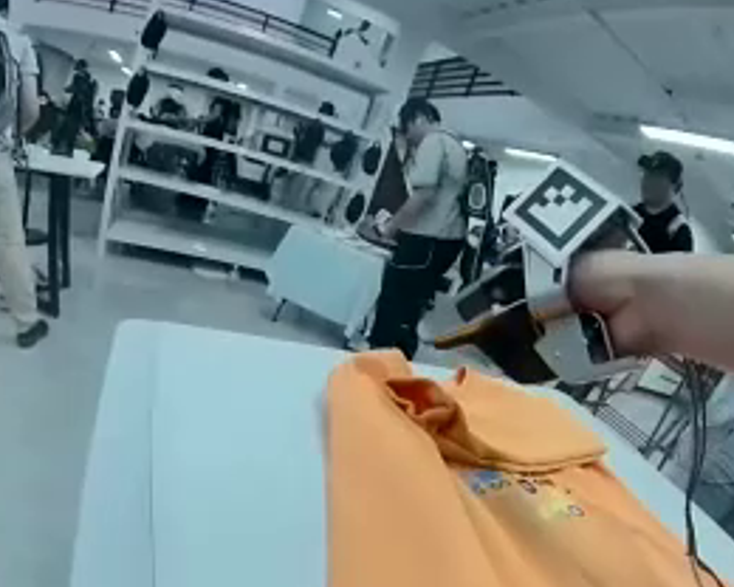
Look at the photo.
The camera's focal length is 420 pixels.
line length pixel (x=436, y=12) to pixel (x=38, y=167) (m): 3.7
pixel (x=656, y=320) z distance from camera (m): 0.3
pixel (x=283, y=49) camera distance (m): 3.1
camera range to pixel (x=38, y=167) (m): 1.6
